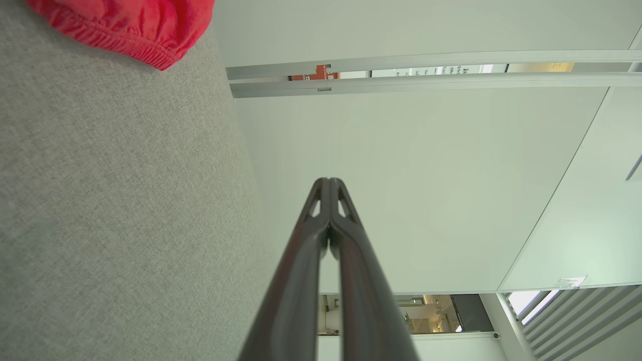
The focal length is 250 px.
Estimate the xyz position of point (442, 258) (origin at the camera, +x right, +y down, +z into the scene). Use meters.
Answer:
(0.494, 0.355, 0.985)

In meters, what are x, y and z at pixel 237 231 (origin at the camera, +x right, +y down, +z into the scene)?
(-0.115, 0.083, 0.337)

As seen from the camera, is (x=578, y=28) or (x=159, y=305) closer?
(x=159, y=305)

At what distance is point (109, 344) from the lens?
145mm

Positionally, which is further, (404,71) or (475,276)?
(475,276)

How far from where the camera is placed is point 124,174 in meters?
0.162

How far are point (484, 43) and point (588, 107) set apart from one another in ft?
1.212

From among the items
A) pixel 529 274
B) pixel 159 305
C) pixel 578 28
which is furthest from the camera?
pixel 529 274

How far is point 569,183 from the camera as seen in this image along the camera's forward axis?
2.488 ft

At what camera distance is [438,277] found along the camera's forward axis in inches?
41.64

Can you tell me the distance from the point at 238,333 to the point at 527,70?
32.58 inches

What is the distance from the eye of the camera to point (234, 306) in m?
0.316

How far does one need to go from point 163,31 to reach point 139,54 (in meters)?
0.022

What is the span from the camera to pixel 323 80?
621 millimetres

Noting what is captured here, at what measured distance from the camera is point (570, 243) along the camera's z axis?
907 millimetres

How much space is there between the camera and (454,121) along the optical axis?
66.4cm

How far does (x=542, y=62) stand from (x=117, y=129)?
0.833 meters

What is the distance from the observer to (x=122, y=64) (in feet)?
0.529

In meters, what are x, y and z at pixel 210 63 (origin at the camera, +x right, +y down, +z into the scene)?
(-0.129, -0.127, 0.283)

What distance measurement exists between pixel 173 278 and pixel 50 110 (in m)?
0.151

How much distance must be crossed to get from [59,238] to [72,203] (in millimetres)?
19

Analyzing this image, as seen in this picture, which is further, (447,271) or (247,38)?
(447,271)

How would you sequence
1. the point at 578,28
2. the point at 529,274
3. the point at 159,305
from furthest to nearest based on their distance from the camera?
1. the point at 529,274
2. the point at 578,28
3. the point at 159,305
